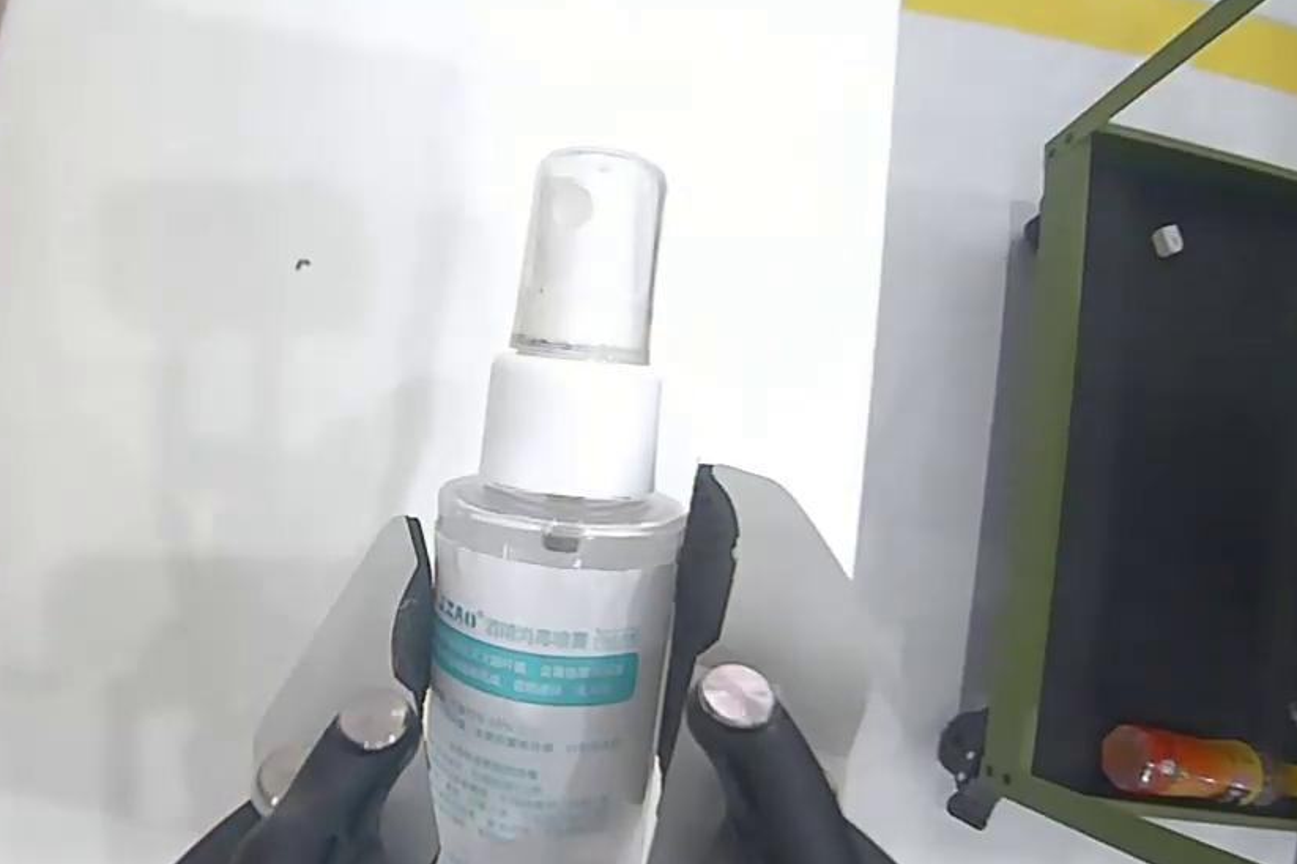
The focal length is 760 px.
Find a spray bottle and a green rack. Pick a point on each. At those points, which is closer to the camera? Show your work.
Spray bottle: pixel (560, 544), depth: about 10.3 cm
Green rack: pixel (1225, 451), depth: about 75.2 cm
Depths: 10.3 < 75.2
Closer to the camera: spray bottle
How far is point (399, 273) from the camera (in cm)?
21.5
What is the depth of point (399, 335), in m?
0.21
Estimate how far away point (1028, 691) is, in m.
0.71
